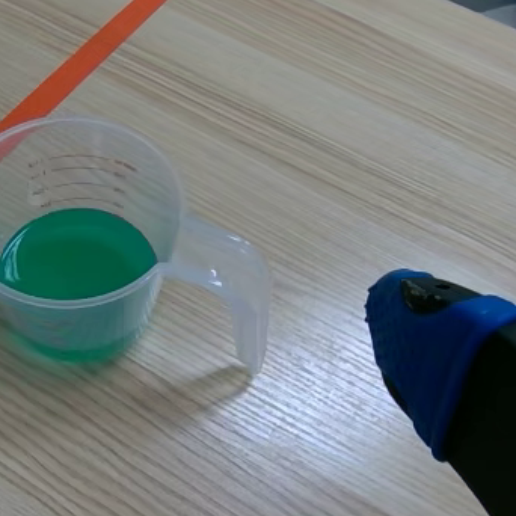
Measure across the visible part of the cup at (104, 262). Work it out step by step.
Real size ≈ 10.6 cm
Opposite edges: (98, 356), (115, 124)
Apparent size = √((115 − 98)² + (356 − 124)²) = 233 px
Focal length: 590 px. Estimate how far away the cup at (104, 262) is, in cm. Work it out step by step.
Depth = focal length × real size / apparent size = 590 × 10.6 / 233 = 26.8 cm
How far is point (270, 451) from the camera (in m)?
0.28
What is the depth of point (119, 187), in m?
0.29
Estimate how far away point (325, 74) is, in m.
0.41
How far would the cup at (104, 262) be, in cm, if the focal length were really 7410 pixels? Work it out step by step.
Depth = focal length × real size / apparent size = 7410 × 10.6 / 233 = 337.1 cm
